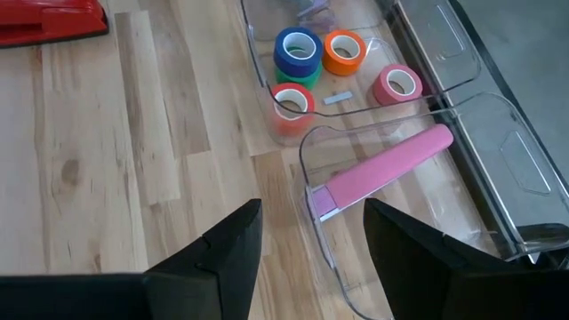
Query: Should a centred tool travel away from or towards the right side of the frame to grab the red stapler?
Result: away from
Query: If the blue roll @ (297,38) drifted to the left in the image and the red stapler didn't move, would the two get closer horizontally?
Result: yes
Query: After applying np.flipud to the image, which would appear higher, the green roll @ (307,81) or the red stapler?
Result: the green roll
